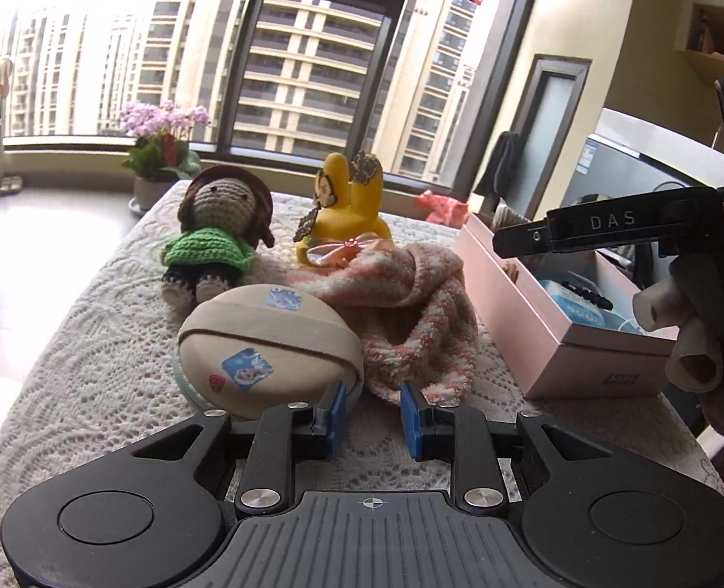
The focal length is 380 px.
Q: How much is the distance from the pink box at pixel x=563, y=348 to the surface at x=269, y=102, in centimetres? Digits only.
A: 187.6
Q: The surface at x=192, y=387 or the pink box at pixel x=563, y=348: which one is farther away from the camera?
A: pink box at pixel x=563, y=348
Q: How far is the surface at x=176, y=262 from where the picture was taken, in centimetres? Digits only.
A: 23.5
